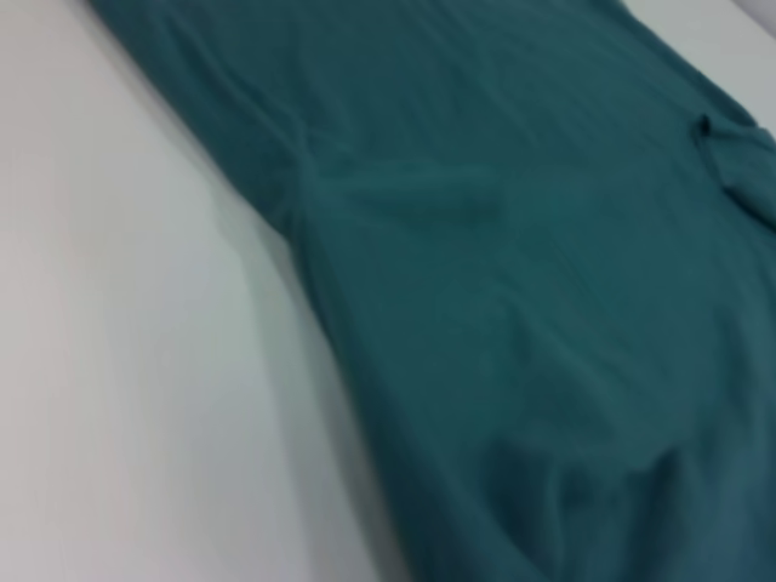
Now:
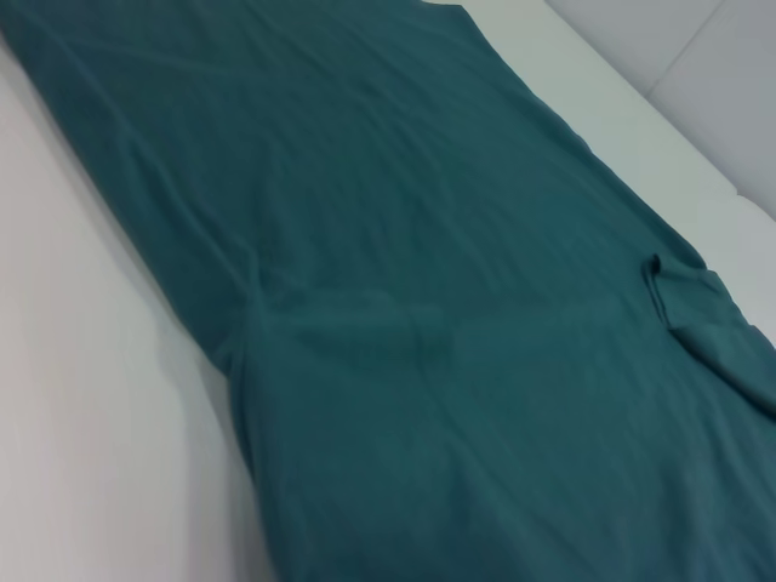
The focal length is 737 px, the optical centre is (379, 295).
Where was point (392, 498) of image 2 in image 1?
[454, 342]
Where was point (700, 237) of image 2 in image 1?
[750, 99]
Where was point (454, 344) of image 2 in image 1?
[504, 205]
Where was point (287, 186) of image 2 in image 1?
[325, 57]
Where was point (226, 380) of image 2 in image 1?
[286, 240]
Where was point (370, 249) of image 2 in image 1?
[413, 116]
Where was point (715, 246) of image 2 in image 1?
[766, 108]
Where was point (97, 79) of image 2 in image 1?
out of view
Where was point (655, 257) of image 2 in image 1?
[704, 118]
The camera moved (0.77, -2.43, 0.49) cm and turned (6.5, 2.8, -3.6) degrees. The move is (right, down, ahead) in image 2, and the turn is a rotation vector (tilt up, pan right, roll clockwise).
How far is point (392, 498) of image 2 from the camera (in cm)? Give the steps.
Same point in image 1: (454, 342)
Lens distortion: small
Without the rotation = (454, 342) rotated by (-6.5, -2.8, 3.6) degrees = (413, 430)
Parallax in y = 430 - 498 = -68 px
Pixels from centre = 430 - 295 = 135 px
Depth = (focal length * move down - pixels from centre * move ahead) / parallax = (737 * (-2.43) - 135 * 0.49) / (-68) = (-1790.91 - 66.15) / (-68) = -1857.06 / (-68) = 27.3 cm
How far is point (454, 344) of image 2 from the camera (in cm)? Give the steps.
Same point in image 1: (504, 205)
Lens distortion: small
Without the rotation = (504, 205) rotated by (-6.5, -2.8, 3.6) degrees = (469, 296)
Parallax in y = 296 - 344 = -48 px
Pixels from centre = 296 - 295 = 1 px
Depth = (focal length * move down - pixels from centre * move ahead) / parallax = (737 * (-2.43) - 1 * 0.49) / (-48) = (-1790.91 - 0.49) / (-48) = -1791.4 / (-48) = 37.3 cm
